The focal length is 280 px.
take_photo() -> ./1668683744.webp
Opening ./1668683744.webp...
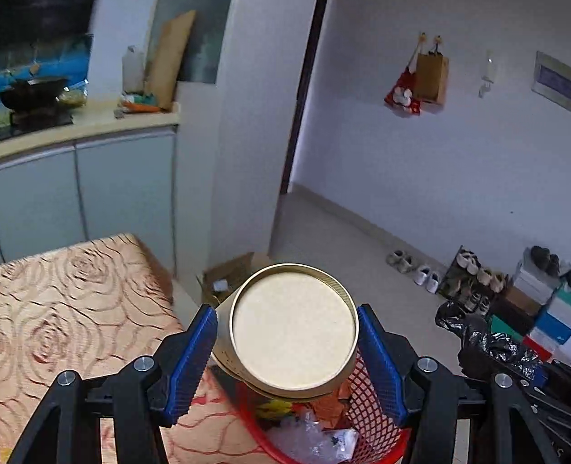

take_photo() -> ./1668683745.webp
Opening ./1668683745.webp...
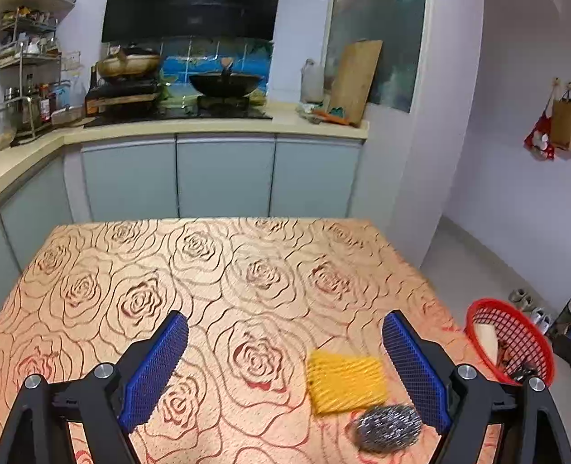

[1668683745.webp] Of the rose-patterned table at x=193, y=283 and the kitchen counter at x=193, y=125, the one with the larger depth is the kitchen counter.
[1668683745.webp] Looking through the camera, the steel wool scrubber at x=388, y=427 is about 17.4cm away.
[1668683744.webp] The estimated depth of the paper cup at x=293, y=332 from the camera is 10.6cm.
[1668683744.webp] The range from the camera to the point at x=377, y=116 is 178.9cm.
